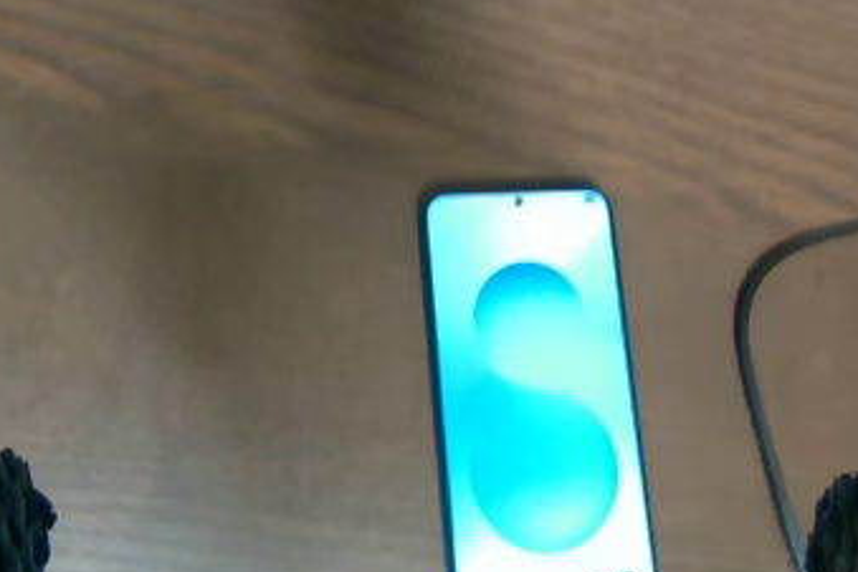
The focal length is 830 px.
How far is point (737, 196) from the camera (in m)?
0.34
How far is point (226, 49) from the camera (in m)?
0.30
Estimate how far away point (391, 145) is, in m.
0.31
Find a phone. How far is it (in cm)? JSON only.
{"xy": [540, 456], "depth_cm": 28.7}
